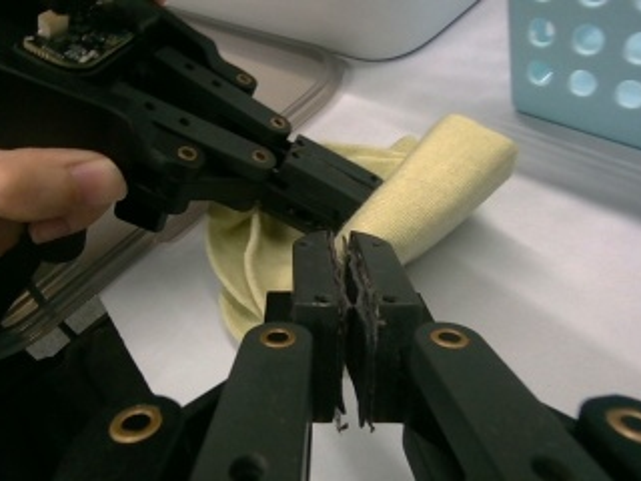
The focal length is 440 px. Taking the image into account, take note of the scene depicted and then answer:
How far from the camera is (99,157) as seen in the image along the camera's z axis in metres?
0.119

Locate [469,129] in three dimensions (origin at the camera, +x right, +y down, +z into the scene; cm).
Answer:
(3.6, -2.7, 10.6)

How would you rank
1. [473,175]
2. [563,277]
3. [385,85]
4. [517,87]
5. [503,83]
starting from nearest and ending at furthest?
[473,175]
[563,277]
[517,87]
[503,83]
[385,85]

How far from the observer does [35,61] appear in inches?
4.19

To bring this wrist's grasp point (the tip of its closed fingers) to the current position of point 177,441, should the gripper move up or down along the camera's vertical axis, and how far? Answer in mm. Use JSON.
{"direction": "down", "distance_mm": 16}

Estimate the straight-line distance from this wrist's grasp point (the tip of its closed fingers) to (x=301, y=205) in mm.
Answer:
35

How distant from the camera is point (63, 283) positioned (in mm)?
194

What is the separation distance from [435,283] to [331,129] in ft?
0.333

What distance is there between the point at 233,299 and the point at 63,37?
0.315 feet

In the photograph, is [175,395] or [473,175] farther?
[175,395]

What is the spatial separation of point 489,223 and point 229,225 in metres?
0.091

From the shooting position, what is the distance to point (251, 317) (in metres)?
0.150

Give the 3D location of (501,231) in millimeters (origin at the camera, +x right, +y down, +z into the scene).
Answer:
(60, -3, 147)

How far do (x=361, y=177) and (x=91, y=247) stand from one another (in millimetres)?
142

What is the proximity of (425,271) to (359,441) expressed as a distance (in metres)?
0.058

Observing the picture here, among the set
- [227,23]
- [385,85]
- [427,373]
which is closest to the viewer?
[427,373]

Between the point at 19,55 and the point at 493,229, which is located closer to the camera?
the point at 19,55

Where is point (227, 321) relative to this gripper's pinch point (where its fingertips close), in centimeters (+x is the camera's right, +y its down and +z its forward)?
(-3.7, 2.2, 3.9)

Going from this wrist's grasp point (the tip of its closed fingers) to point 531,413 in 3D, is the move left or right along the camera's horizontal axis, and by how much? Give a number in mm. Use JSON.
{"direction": "right", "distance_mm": 20}

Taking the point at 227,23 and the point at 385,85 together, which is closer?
the point at 385,85

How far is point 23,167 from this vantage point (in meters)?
0.109

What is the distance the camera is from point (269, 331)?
2.54 inches

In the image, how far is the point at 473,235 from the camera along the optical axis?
150 mm

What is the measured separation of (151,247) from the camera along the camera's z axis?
19.7 cm

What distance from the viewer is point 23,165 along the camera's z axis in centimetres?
10.9

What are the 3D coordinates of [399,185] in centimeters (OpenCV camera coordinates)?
(1.9, -1.3, 10.5)
